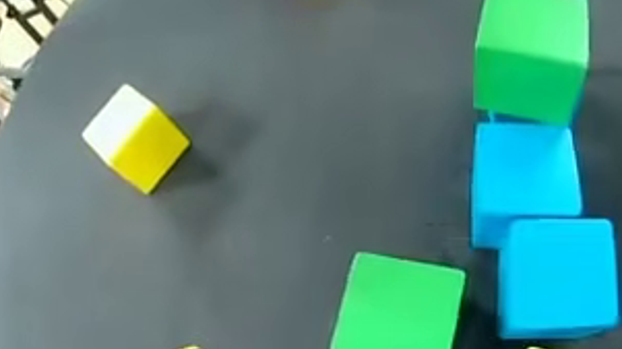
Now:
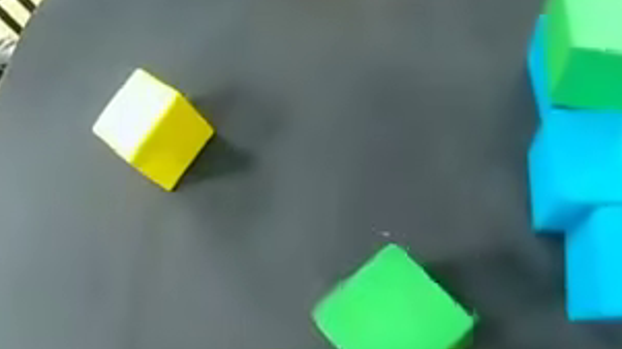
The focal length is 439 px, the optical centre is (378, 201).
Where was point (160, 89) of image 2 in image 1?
[141, 103]
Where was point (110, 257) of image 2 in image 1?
[96, 253]
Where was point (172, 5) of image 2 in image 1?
[168, 29]
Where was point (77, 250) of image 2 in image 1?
[69, 247]
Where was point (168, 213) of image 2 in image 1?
[146, 218]
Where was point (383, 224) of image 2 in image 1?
[333, 234]
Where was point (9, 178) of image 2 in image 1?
[17, 181]
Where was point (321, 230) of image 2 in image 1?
[274, 236]
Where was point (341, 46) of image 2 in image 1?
[310, 68]
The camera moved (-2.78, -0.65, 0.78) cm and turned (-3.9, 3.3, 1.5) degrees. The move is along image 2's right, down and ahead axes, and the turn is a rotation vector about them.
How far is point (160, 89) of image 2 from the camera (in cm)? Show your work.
Same point in image 1: (141, 103)
Lens distortion: too large to triangulate
Depth by eye ≈ 13.9 cm
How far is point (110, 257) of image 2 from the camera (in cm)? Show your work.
Same point in image 1: (96, 253)
Lens distortion: too large to triangulate
Depth by eye ≈ 15.3 cm
